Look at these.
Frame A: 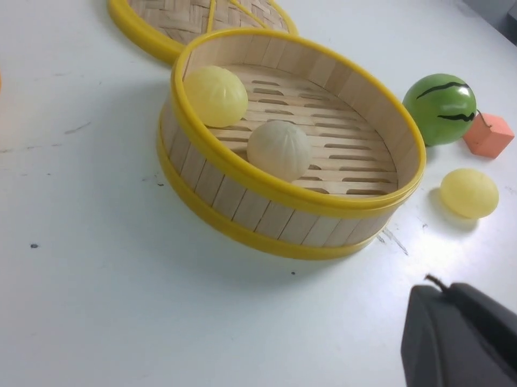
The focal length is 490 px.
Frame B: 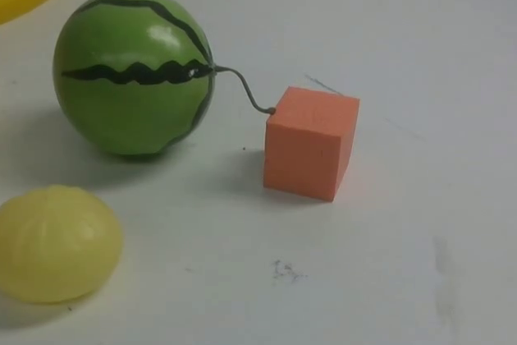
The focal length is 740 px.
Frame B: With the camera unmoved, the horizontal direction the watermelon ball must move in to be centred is right.
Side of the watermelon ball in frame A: right.
